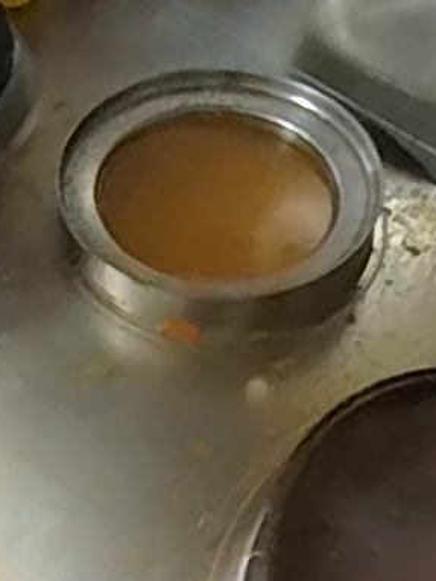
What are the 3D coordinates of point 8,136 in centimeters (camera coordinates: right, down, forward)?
(-22.8, -16.7, 103.8)

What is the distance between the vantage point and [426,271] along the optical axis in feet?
3.123

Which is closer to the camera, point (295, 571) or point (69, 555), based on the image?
point (295, 571)

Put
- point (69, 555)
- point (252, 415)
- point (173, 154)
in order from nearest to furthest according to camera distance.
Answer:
point (69, 555), point (252, 415), point (173, 154)

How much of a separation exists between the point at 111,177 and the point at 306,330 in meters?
0.249

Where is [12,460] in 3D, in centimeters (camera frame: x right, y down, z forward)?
(-17.0, 13.9, 81.5)

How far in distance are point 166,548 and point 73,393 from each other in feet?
0.524

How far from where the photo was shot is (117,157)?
3.224 feet

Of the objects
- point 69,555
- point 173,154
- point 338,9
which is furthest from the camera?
point 338,9

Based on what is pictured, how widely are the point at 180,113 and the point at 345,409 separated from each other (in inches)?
17.49

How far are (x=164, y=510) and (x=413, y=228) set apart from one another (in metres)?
0.382

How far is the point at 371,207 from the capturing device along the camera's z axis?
3.018ft

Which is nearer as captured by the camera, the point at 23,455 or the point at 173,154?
the point at 23,455

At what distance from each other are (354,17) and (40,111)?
379 mm

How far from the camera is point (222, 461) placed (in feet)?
2.680

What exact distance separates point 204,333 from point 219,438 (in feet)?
0.320

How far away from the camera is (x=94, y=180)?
0.970 metres

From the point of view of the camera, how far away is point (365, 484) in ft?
2.103

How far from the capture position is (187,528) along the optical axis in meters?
0.783

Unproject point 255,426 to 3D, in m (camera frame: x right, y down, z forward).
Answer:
(0.031, 0.112, 0.841)

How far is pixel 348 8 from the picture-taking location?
1125mm

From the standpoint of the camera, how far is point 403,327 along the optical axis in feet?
3.010
